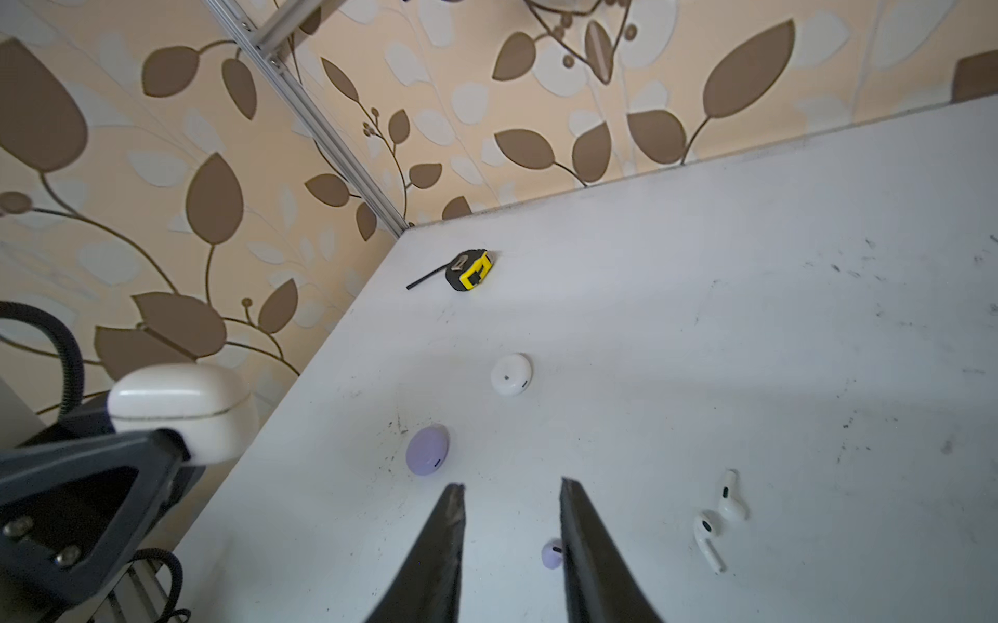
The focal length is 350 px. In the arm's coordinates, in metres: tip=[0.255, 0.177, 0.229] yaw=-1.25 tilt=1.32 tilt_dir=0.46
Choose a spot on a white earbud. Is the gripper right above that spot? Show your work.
White earbud: at (732, 501)
Going straight down, the gripper lands: below the picture
Error right in the picture: about 0.064 m
Error up in the picture: about 0.061 m
Picture right, in the arm's axes = (cos(yaw), sin(yaw)) = (cos(-1.25), sin(-1.25)) = (0.315, -0.949)
Picture up, in the arm's axes = (-sin(yaw), cos(yaw)) = (0.949, 0.315)
Move = error right * picture right + error up * picture up = 0.064 * (0.315, -0.949) + 0.061 * (0.949, 0.315) = (0.078, -0.042) m
Target = tip + move = (0.255, 0.177) + (0.078, -0.042) = (0.333, 0.135) m
Distance to move = sqrt(0.078^2 + (-0.042)^2) = 0.089 m
Lined up (within 0.02 m)? 0.089 >= 0.02, so no
